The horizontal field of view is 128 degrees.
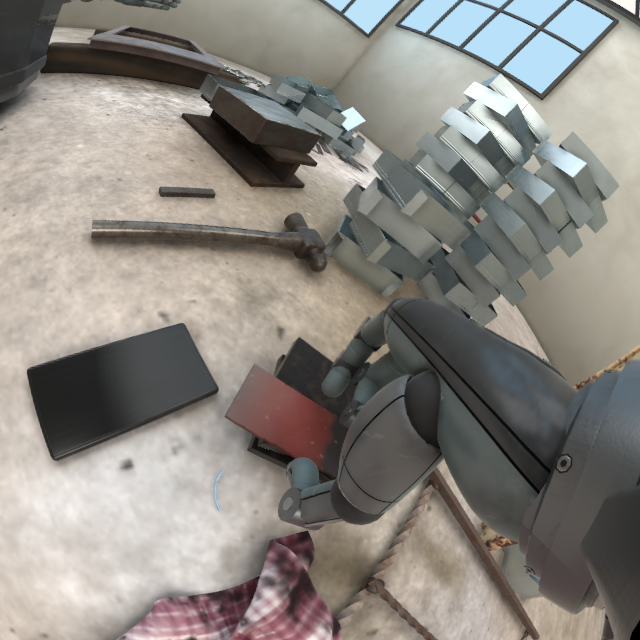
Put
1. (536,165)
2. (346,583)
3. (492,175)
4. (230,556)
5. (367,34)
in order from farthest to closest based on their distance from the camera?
1. (367,34)
2. (536,165)
3. (492,175)
4. (346,583)
5. (230,556)

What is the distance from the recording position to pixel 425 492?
27.0cm

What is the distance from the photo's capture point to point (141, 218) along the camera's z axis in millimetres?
273

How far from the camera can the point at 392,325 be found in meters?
0.123

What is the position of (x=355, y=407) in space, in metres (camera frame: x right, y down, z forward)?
(0.021, 0.052, 0.162)

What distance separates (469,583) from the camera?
0.218 meters

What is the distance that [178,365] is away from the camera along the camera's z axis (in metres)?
0.205

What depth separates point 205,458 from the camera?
18.3cm

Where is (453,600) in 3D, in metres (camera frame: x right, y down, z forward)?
(0.157, 0.330, 0.193)

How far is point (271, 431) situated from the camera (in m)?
0.178

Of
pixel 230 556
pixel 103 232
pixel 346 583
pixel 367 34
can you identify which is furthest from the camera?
pixel 367 34

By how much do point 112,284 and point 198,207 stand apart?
0.584 ft

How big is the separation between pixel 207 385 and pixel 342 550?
0.183 metres

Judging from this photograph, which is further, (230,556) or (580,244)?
(580,244)

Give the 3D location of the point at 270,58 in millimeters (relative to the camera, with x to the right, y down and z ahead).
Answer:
(-456, -2407, 1831)

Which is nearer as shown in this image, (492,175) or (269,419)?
(269,419)

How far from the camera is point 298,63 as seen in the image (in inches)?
78.08

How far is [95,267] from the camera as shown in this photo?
208 mm

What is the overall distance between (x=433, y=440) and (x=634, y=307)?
2.112m

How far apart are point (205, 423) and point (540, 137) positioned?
77.7 centimetres

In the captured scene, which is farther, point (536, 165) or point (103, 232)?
point (536, 165)

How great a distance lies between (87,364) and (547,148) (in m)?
0.762

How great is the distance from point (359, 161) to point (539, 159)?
90.0 centimetres
